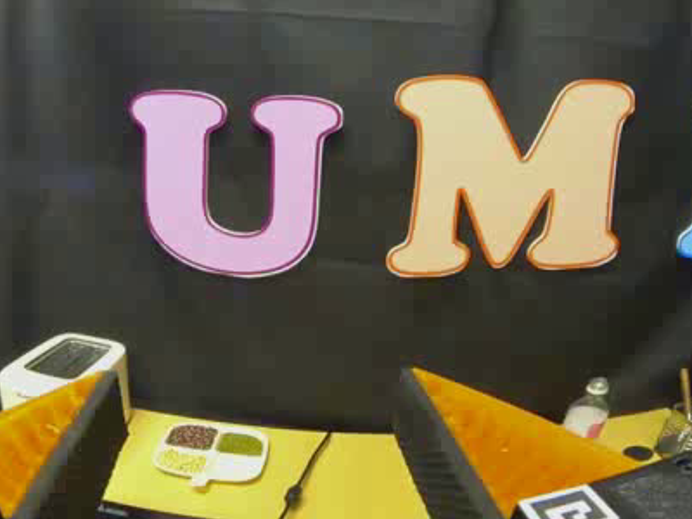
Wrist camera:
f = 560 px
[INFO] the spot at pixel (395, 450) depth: 0.83 m
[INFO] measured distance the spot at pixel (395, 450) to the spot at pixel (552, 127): 0.59 m
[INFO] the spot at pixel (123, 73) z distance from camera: 0.73 m
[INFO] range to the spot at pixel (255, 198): 0.76 m
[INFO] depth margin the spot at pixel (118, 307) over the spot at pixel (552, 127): 0.11 m
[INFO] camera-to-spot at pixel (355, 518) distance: 0.66 m
